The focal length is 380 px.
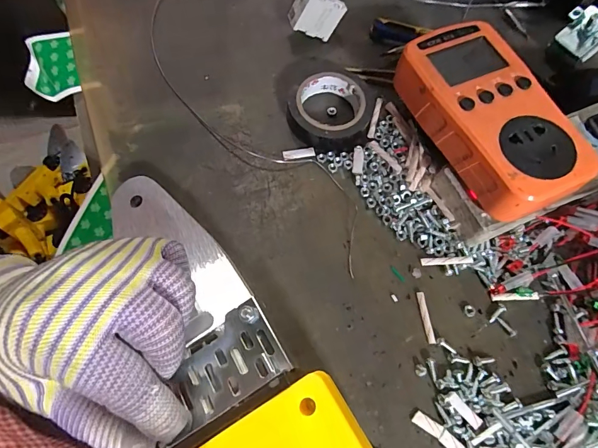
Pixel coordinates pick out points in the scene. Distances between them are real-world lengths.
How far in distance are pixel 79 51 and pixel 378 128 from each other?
24.6cm

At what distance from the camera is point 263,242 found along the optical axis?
256mm

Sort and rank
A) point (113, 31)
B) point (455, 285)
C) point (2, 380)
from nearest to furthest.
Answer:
point (2, 380)
point (455, 285)
point (113, 31)

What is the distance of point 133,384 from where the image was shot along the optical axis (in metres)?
0.157

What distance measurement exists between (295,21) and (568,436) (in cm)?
32.9

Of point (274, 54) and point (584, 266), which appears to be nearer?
point (584, 266)

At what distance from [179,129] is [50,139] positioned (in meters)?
1.085

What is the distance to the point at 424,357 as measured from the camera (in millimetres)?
233

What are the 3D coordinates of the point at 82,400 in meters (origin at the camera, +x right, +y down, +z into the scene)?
(-0.101, 0.082, 0.177)

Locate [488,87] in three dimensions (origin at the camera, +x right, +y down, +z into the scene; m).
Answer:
(0.114, -0.082, 0.228)

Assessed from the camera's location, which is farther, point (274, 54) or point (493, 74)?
point (274, 54)

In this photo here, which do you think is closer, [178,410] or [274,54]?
[178,410]

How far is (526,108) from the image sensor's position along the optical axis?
0.730 feet

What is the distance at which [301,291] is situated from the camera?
245 millimetres

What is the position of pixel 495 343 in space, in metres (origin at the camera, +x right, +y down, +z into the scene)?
(0.124, 0.076, 0.240)

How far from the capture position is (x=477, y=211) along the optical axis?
0.235 m

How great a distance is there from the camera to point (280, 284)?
0.246 m

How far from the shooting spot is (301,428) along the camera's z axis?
0.551 ft

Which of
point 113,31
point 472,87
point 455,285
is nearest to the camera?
point 472,87

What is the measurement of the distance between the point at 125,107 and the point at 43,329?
0.188m

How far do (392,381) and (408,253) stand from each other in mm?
83

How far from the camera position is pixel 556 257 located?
0.251 m

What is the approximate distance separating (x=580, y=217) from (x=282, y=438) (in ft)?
0.778
